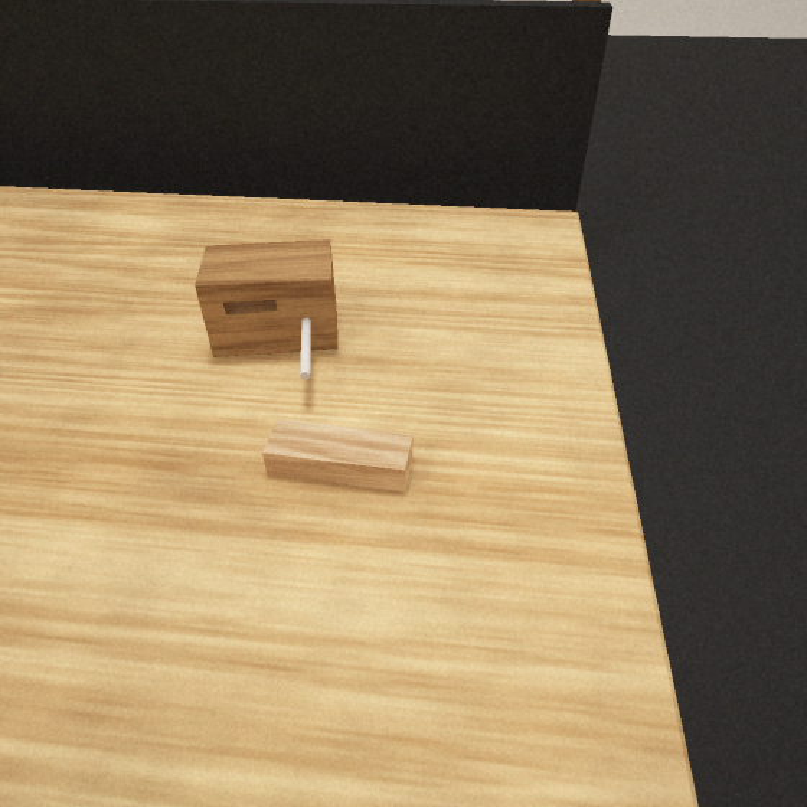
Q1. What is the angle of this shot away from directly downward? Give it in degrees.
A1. 49

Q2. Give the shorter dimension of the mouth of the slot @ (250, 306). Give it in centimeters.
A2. 0.7

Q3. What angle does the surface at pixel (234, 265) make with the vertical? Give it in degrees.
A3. 90

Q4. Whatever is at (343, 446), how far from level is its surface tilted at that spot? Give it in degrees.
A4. 0

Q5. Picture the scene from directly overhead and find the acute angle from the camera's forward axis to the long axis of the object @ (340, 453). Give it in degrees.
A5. 80

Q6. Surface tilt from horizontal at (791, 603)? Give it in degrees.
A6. 0

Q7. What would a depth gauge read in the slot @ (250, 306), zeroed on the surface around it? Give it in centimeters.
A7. 0.4

